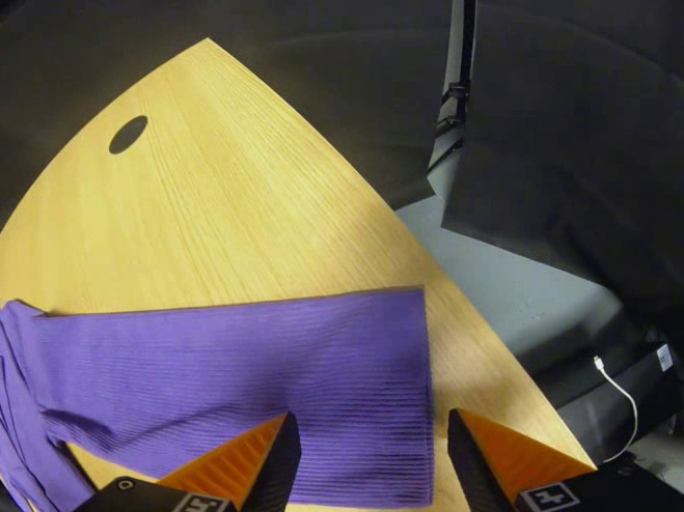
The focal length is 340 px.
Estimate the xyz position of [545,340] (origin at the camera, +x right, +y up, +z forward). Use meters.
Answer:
(0.570, -0.260, 0.784)

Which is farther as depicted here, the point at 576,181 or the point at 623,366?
the point at 576,181

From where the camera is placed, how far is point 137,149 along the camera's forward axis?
259 millimetres

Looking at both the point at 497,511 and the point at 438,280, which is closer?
the point at 497,511

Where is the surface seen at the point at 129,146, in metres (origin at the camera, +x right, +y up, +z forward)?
(-0.212, 0.128, 0.266)

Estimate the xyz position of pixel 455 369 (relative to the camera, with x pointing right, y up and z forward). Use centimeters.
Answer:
(5.2, -5.9, 14.0)

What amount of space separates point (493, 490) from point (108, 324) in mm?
252

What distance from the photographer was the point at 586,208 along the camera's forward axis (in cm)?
51.1

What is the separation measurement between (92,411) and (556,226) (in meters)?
0.846

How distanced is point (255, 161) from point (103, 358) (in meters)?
0.195

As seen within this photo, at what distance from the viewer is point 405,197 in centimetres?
99.6

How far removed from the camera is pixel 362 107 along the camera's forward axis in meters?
0.567

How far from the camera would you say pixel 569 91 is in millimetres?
333

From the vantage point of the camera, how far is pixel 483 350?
13.9 centimetres

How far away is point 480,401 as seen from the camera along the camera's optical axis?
132mm

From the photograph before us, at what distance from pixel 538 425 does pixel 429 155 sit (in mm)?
769

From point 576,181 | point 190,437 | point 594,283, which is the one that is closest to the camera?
point 190,437

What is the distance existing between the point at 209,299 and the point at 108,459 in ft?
0.572

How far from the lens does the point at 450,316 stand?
0.148 metres

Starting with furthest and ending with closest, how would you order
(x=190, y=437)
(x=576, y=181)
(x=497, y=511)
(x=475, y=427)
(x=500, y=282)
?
1. (x=500, y=282)
2. (x=576, y=181)
3. (x=190, y=437)
4. (x=475, y=427)
5. (x=497, y=511)

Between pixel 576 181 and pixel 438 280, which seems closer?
pixel 438 280

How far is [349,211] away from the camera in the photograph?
0.594ft

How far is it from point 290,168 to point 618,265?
73.6 centimetres
